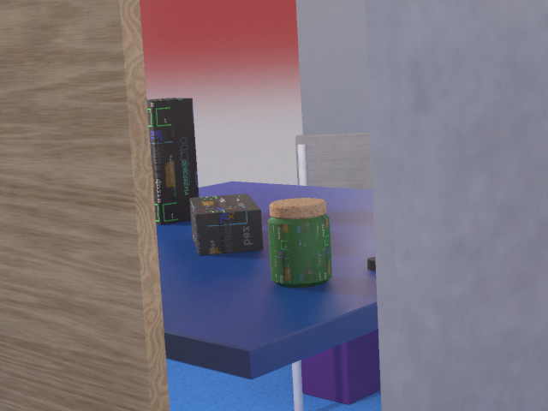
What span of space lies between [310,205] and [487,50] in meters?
0.333

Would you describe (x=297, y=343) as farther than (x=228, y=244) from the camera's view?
No

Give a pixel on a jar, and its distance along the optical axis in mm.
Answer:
(300, 242), 1115 mm

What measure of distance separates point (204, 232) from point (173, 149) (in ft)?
1.003

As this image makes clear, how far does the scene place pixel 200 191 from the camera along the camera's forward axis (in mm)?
2001

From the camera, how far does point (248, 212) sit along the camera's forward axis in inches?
53.05

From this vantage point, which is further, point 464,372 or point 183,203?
point 183,203

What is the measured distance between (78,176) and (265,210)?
0.899 meters

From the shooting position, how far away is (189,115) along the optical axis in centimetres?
162.2

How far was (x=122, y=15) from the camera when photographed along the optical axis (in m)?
0.759

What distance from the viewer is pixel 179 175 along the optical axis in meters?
1.622

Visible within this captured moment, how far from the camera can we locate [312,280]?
44.25 inches

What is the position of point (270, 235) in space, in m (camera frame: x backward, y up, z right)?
(-1.138, -0.034, -0.004)

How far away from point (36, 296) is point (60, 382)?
80mm

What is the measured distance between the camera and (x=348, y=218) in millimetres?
1576

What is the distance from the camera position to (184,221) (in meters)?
1.636

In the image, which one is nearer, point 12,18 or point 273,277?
point 12,18

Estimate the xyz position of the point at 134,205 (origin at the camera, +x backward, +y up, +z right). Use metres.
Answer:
(-0.780, 0.000, -0.110)
